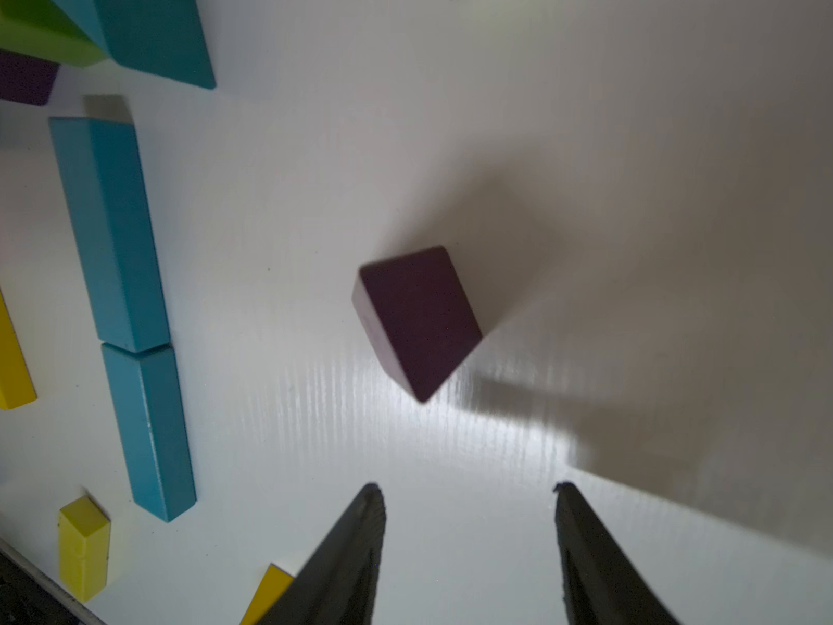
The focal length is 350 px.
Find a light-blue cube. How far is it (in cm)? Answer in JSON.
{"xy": [141, 374], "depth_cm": 15.7}
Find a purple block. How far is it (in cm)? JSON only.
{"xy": [409, 298], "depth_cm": 8.5}
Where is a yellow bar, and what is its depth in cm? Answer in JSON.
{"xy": [83, 519], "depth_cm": 23.2}
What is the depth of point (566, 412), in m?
0.105
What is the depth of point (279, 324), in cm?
13.5
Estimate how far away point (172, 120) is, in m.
0.129
